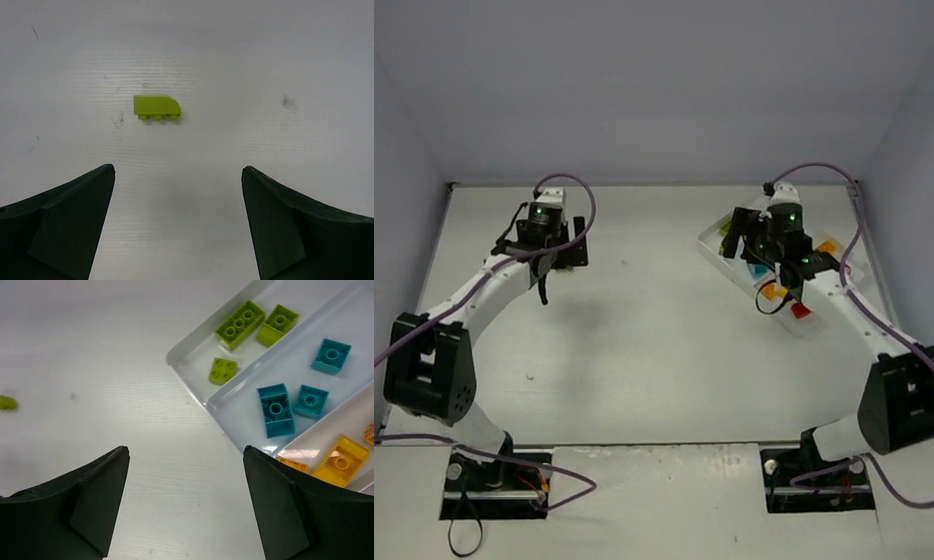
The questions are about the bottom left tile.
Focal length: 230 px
Q: Distance from camera to the tray at pixel column 175, row 354 minus distance to pixel column 320, row 458: what is it?
A: Around 0.049 metres, I think.
Q: Tell me: pixel column 173, row 469 or pixel column 307, row 414, which is nearer the camera?
A: Pixel column 307, row 414 is in front.
Q: I'd like the distance from the camera to pixel column 124, row 510.
A: 0.337 metres from the camera.
Q: Given 0.9 metres, is pixel column 105, row 314 nearer the camera than that? True or false?
A: true
Q: How far is it from pixel column 173, row 469 over to pixel column 320, row 458?
A: roughly 0.188 metres
Q: What is the direct line distance between pixel column 105, row 314 and the tray at pixel column 175, row 354?
A: About 0.173 metres.
Q: How much distance separates the camera from pixel column 29, row 494?
A: The depth is 0.073 metres.
